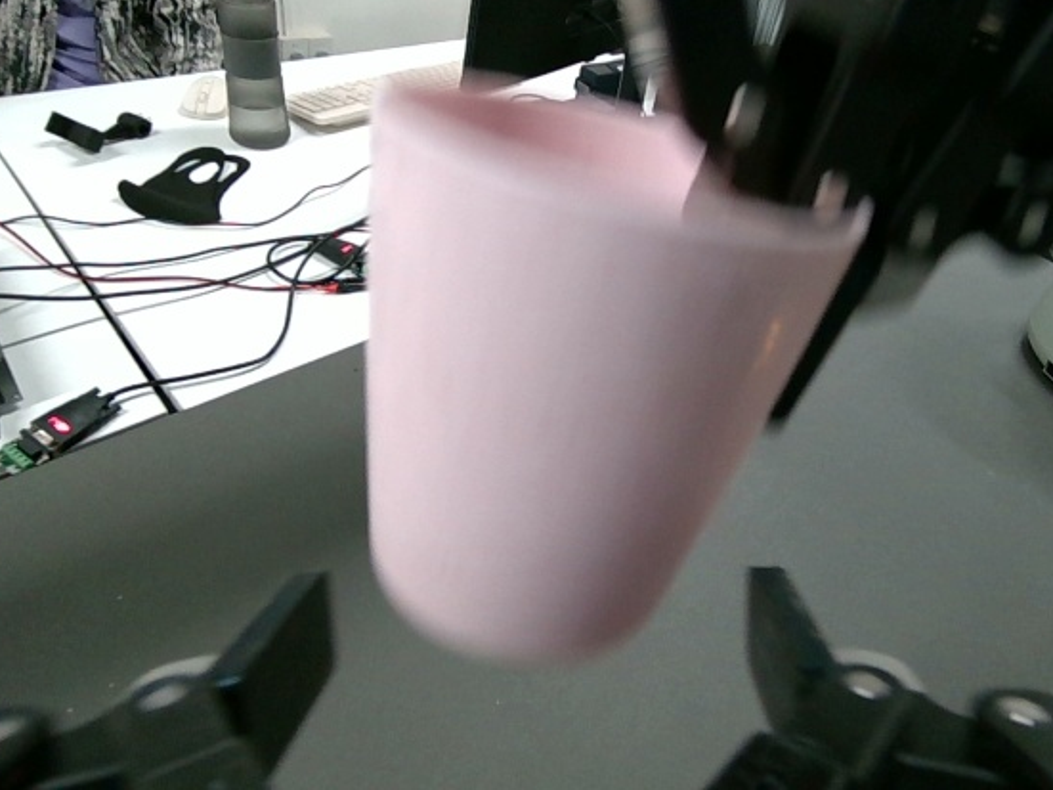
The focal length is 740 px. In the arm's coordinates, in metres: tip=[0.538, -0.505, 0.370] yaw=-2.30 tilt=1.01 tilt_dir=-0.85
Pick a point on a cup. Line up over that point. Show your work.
Cup: pixel (583, 368)
Spot straight below the gripper: (539, 633)
Error right in the image ≈ -0.001 m
Error up in the image ≈ 0.014 m
Image right, in the arm's axes = (cos(yaw), sin(yaw)) = (cos(-2.30), sin(-2.30)) = (-0.666, -0.746)
Image up, in the arm's axes = (-sin(yaw), cos(yaw)) = (0.746, -0.666)
Move = error right × image right + error up × image up = -0.001 × (-0.666, -0.746) + 0.014 × (0.746, -0.666) = (0.011, -0.009) m
Goal = tip + move = (0.538, -0.505) + (0.011, -0.009) = (0.549, -0.514) m
Length of the move = √(0.011² + (-0.009)²) = 0.014 m
Lined up before the move (within 0.02 m)? 0.014 < 0.02, so yes
